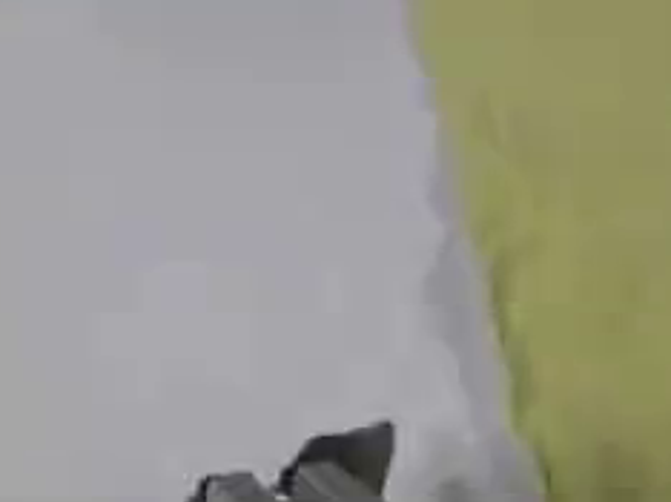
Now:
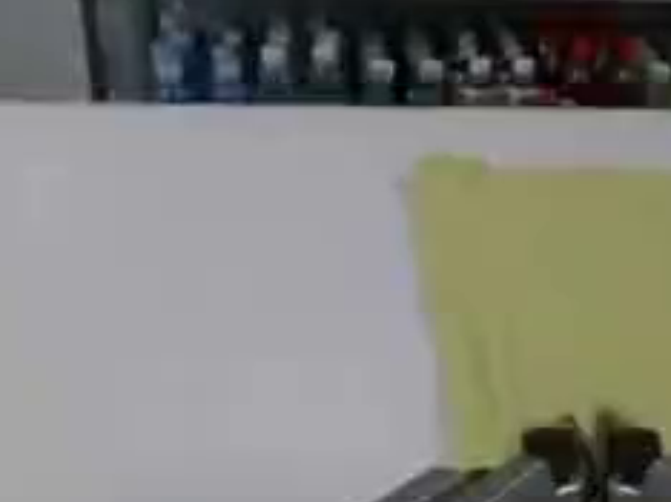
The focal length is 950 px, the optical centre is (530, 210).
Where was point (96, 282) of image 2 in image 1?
[51, 124]
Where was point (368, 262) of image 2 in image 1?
[335, 80]
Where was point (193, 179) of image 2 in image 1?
[154, 23]
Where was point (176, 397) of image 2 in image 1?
[132, 218]
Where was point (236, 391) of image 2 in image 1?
[194, 207]
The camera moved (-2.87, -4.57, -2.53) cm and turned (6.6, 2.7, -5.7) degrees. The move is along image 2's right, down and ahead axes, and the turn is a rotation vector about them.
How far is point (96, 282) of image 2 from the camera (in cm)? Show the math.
In image 1: (51, 124)
Lens distortion: small
Corrected for the turn = (51, 124) rotated by (-6.6, -2.7, 5.7) degrees = (3, 183)
Shift in y = 183 - 282 = -99 px
Pixels from centre = 183 - 210 = -27 px
Depth = (focal length × move down - pixels from centre × move ahead) / shift = (950 × (-4.57) - (-27) × (-2.53)) / (-99) = (-4341.5 - 68.31) / (-99) = -4409.81 / (-99) = 44.5 cm
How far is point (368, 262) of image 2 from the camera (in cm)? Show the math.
In image 1: (335, 80)
Lens distortion: small
Corrected for the turn = (335, 80) rotated by (-6.6, -2.7, 5.7) degrees = (299, 168)
Shift in y = 168 - 262 = -94 px
Pixels from centre = 168 - 210 = -42 px
Depth = (focal length × move down - pixels from centre × move ahead) / shift = (950 × (-4.57) - (-42) × (-2.53)) / (-94) = (-4341.5 - 106.26) / (-94) = -4447.76 / (-94) = 47.3 cm
